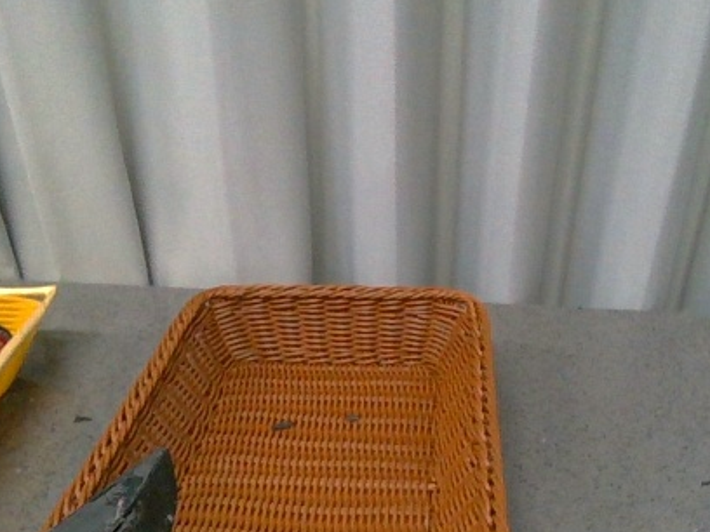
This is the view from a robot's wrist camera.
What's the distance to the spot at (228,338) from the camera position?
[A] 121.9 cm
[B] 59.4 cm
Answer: [B] 59.4 cm
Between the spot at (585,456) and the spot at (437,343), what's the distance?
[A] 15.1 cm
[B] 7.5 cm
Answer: [A] 15.1 cm
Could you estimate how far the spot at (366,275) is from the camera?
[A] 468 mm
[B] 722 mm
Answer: [B] 722 mm
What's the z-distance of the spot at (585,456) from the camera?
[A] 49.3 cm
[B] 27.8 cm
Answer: [A] 49.3 cm
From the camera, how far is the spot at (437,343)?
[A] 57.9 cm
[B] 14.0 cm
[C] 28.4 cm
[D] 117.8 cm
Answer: [A] 57.9 cm
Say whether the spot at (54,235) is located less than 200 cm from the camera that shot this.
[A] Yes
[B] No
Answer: [A] Yes
